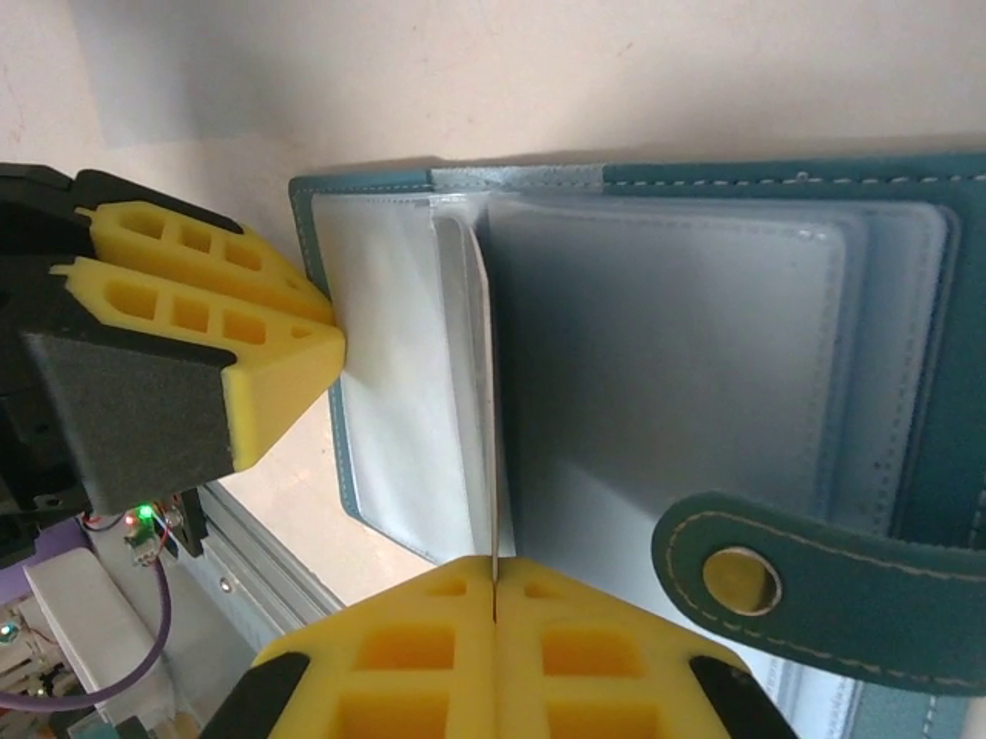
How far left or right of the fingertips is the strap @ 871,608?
41 millimeters to the right
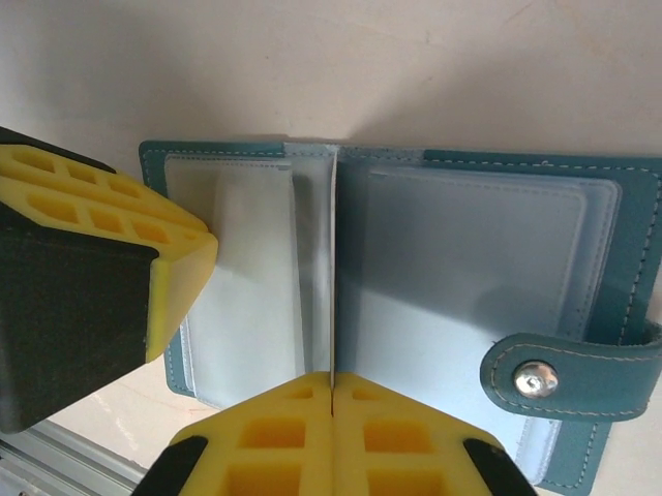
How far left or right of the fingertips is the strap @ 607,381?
66 millimeters to the right
